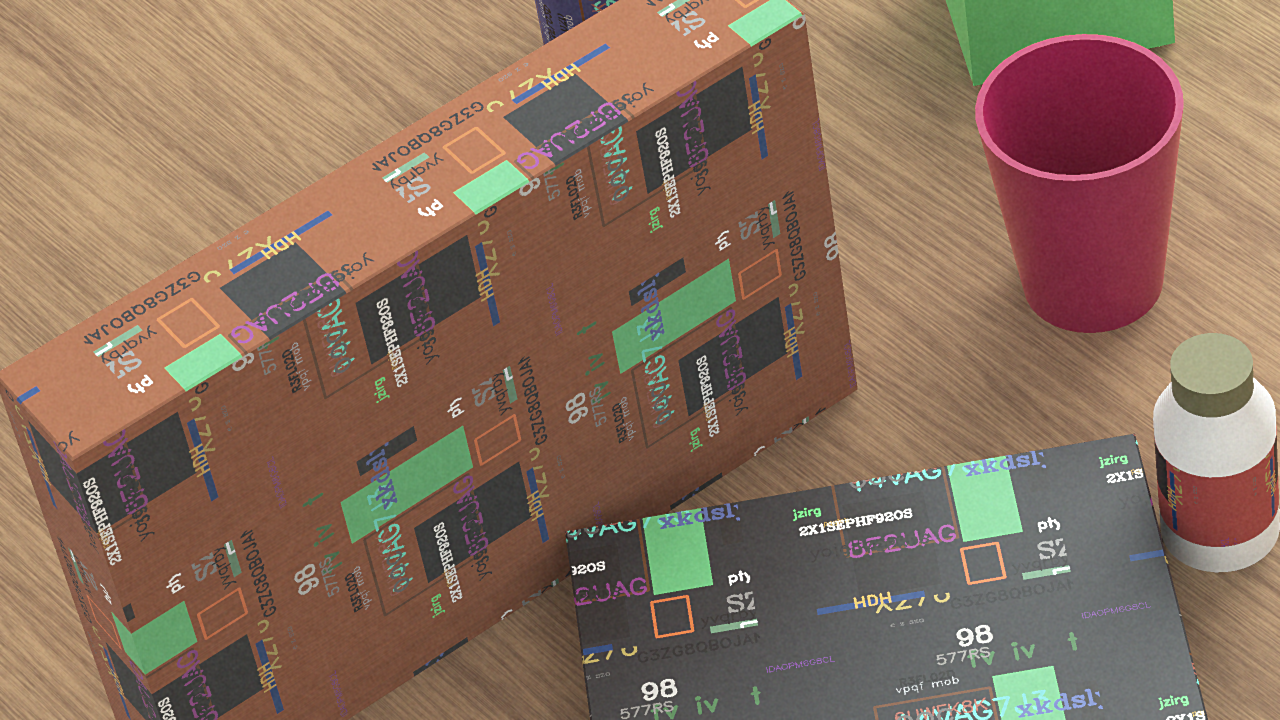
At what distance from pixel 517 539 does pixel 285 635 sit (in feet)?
0.341

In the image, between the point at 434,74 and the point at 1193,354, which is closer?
the point at 1193,354

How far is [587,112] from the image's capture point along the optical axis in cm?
159.0

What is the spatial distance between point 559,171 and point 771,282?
0.461ft

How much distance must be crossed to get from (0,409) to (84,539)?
0.878 ft

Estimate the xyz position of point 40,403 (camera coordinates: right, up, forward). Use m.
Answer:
(-0.206, -0.015, 1.528)

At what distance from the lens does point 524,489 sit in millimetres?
1668

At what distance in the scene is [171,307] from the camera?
5.089ft

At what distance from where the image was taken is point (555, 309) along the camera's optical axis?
1.619 m

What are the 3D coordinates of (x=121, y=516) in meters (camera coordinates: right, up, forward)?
(-0.180, -0.054, 1.540)

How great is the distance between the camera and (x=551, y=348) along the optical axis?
1.631 metres

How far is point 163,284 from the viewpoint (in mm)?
1559

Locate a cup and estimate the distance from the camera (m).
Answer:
(1085,221), 1.706 m

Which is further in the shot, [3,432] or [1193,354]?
[3,432]

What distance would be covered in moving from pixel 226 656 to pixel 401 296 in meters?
0.156

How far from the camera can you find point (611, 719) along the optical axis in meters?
1.631

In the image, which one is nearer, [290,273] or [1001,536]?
[290,273]

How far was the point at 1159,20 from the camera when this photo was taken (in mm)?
1856
